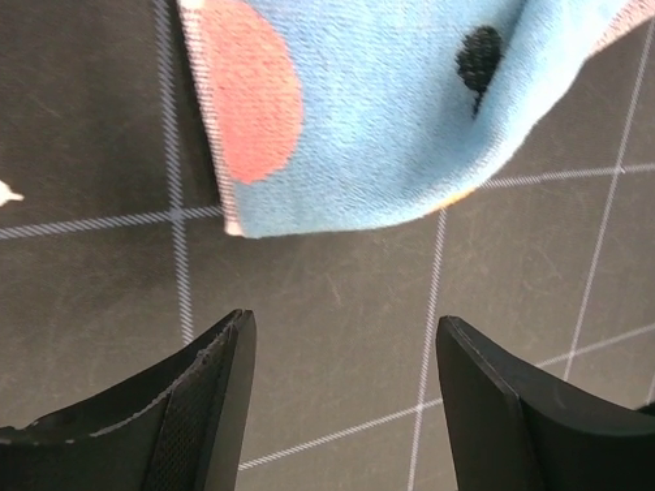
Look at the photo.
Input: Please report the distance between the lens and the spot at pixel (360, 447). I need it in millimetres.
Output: 233
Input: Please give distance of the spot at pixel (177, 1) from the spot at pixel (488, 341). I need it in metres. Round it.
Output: 0.12
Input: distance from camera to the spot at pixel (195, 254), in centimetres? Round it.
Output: 17
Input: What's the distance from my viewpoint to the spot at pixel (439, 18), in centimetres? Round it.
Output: 17
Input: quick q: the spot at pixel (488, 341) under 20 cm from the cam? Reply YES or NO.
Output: YES.
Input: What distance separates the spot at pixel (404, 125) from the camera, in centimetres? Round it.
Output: 18
